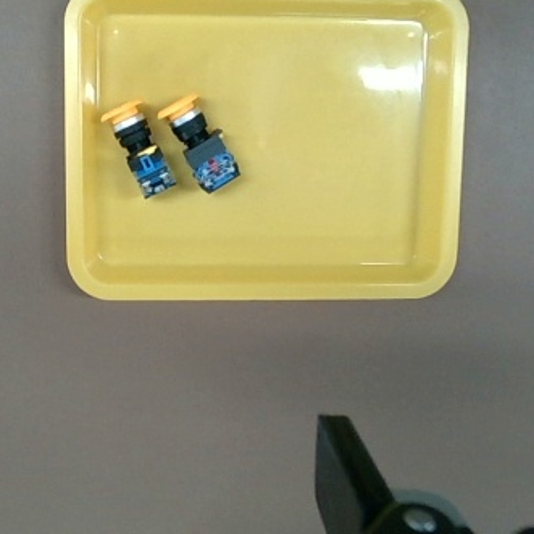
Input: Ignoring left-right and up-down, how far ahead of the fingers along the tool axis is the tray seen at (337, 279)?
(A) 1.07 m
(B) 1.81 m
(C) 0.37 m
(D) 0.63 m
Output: (C)
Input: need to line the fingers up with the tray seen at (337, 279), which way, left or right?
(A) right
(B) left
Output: (A)
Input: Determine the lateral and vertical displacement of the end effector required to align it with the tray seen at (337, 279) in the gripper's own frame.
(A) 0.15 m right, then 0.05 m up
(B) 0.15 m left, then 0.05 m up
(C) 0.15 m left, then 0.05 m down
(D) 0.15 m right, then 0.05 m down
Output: (D)
